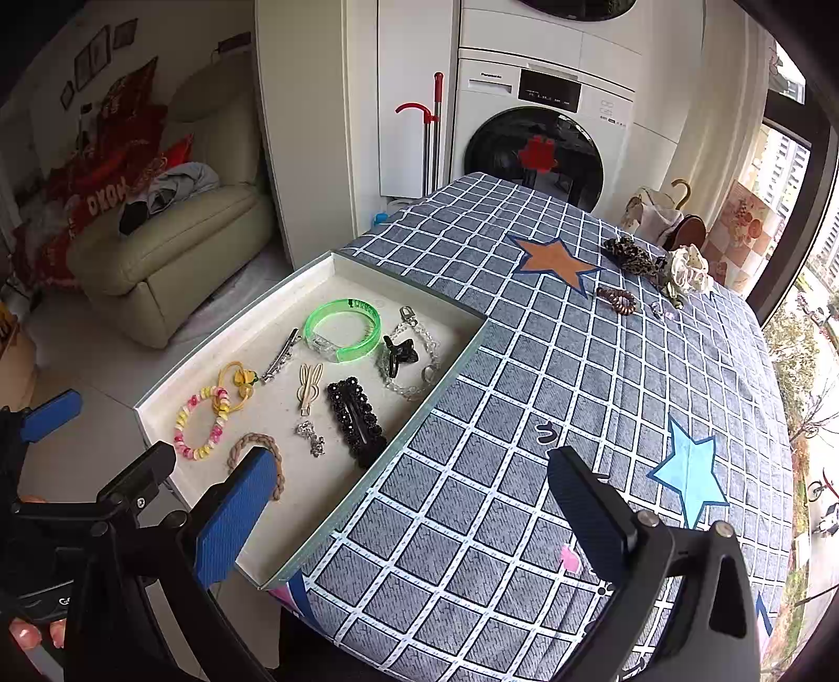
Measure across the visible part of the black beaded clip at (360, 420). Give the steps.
Actual size ≈ 3.0 cm
Edge pixels: (340, 430), (374, 414)
Size in the image = √((374 − 340)² + (430 − 414)²) = 38 px
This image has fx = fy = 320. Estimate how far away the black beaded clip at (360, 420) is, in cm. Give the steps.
Distance = focal length × actual size ÷ size in the image = 320 × 3.0 ÷ 38 = 25.3 cm
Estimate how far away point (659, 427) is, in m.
0.256
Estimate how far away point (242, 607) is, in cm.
54.8
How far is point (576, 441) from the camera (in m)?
0.252
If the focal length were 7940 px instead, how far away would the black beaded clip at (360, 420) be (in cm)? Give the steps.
Distance = focal length × actual size ÷ size in the image = 7940 × 3.0 ÷ 38 = 626.8 cm
